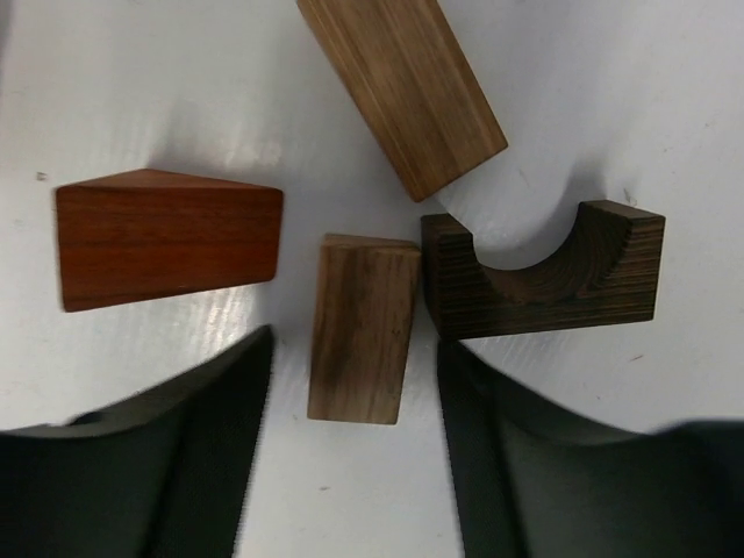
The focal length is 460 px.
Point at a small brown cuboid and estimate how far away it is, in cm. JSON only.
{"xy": [363, 329], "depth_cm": 13.5}
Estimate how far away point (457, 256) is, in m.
0.115
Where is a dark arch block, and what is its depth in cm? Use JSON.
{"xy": [546, 273], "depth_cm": 13.6}
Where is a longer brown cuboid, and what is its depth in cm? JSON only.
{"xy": [403, 87], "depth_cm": 11.4}
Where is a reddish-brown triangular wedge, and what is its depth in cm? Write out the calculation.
Location: (169, 238)
Edge pixels: (57, 248), (281, 213)
Apparent size = sqrt((281 - 57)^2 + (248 - 213)^2) = 227 px
Actual size ≈ 5.8 cm
Distance = focal length * actual size / apparent size = 460 * 5.8 / 227 = 11.8 cm
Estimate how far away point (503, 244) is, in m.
0.143
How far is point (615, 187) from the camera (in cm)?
13.9
